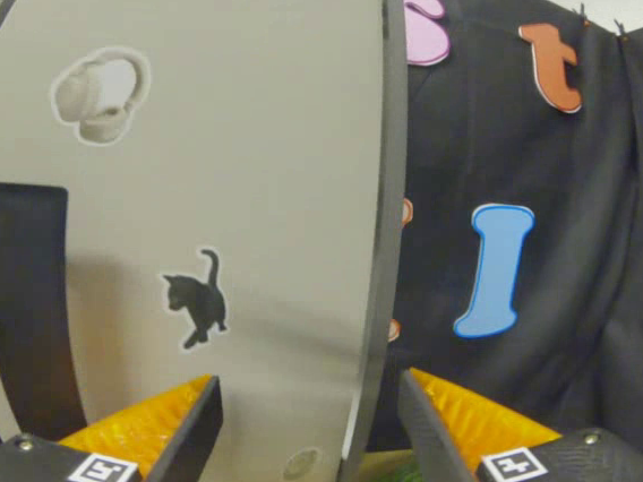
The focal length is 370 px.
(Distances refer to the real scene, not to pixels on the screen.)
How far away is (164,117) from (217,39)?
0.210ft

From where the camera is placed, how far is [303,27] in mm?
206

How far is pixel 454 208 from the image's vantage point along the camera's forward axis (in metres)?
0.648

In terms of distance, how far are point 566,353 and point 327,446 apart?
77.0cm

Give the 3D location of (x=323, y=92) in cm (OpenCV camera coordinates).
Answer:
(0.2, -11.2, 22.2)

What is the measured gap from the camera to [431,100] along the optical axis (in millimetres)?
620

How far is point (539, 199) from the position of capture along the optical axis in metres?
0.669

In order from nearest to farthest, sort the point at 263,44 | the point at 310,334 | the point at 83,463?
the point at 83,463 → the point at 263,44 → the point at 310,334

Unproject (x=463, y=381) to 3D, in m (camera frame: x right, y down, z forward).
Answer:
(0.314, 0.353, 0.703)

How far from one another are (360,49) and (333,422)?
33.7cm

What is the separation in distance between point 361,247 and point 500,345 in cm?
62.6

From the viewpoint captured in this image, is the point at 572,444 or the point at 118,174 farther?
the point at 118,174

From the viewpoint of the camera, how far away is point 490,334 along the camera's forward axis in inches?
27.23

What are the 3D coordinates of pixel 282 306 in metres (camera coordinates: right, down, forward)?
(-0.024, 0.046, 0.223)

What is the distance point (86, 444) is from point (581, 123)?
0.991 meters

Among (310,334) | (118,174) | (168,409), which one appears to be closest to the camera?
(168,409)

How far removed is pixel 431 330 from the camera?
2.216 ft

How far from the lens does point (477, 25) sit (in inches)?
24.32

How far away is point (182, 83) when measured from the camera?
0.542 feet

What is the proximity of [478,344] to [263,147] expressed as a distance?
2.254ft

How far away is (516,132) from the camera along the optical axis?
64.9 cm

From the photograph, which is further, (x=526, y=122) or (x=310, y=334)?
(x=526, y=122)
